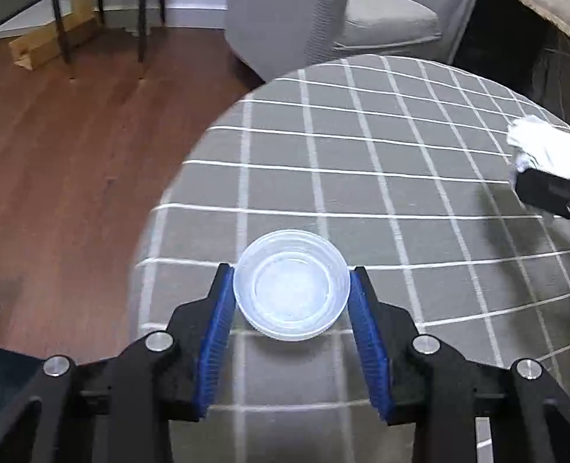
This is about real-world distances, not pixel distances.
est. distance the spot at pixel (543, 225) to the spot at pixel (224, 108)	1.019 meters.
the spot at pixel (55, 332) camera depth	0.599 meters.
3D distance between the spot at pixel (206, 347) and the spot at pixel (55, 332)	0.704 meters.
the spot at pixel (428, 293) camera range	0.167 meters.
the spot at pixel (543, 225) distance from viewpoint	0.208 meters.
